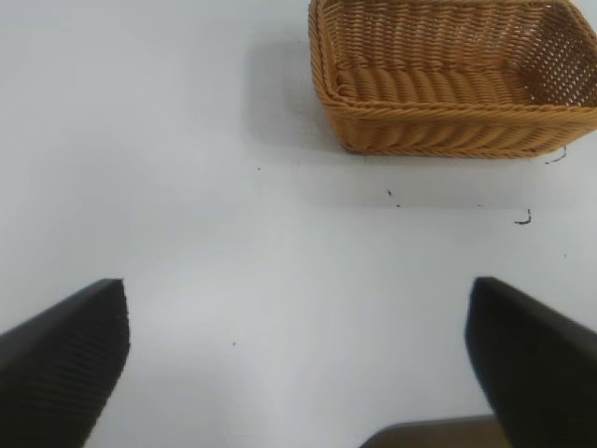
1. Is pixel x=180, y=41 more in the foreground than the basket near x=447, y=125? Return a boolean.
false
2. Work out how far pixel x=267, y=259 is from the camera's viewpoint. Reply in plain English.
Pixel x=267, y=259 appears at a camera distance of 36.5 centimetres.
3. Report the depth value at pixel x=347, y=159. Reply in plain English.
The range from the camera to pixel x=347, y=159 is 43.0 centimetres.
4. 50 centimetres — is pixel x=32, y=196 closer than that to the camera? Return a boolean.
true
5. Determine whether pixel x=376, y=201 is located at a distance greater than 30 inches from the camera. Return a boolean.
false
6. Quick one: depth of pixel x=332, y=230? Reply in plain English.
The z-distance from the camera to pixel x=332, y=230 is 38.3 centimetres.
